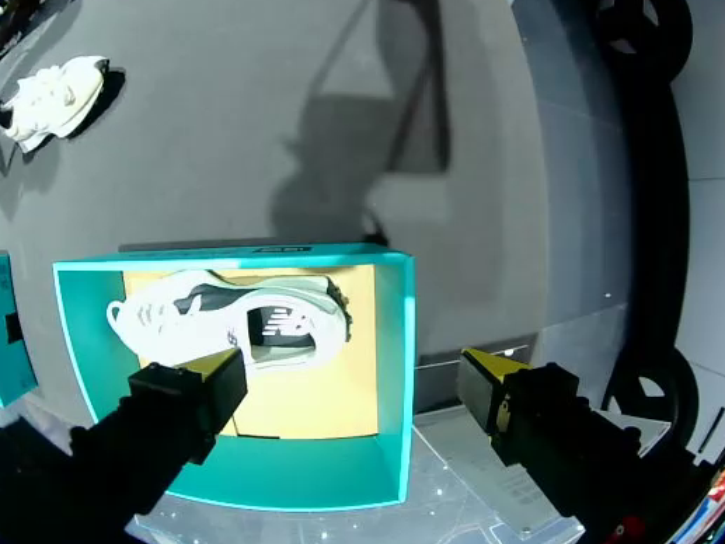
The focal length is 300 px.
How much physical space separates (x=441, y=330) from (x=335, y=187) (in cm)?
23.7

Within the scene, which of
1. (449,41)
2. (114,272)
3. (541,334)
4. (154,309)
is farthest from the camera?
(541,334)

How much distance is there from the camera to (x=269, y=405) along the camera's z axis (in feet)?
1.224

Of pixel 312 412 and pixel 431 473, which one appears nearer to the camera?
pixel 431 473

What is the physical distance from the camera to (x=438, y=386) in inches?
16.14

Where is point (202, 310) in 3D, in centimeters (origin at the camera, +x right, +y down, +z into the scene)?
(-15.7, 4.1, 26.2)

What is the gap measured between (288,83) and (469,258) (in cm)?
33.9

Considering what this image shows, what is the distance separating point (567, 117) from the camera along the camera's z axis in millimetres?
534

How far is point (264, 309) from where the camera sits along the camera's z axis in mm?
311

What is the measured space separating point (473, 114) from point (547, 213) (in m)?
0.196

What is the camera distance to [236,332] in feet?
0.832

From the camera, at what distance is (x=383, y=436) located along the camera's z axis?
14.15 inches

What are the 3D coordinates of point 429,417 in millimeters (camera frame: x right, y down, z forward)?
(98, 218, 398)

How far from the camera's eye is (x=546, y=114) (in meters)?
0.521

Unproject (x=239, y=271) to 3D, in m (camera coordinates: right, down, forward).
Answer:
(-0.151, 0.001, 0.342)

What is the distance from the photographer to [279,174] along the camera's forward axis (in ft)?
1.113

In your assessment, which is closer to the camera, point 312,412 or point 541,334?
point 312,412

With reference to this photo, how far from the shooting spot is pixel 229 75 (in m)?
0.306

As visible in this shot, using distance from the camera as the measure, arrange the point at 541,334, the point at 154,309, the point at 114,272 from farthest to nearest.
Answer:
the point at 541,334 > the point at 114,272 > the point at 154,309

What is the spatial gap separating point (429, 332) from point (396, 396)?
5.13 inches

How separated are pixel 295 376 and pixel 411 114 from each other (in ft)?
1.247

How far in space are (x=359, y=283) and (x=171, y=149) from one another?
311 millimetres
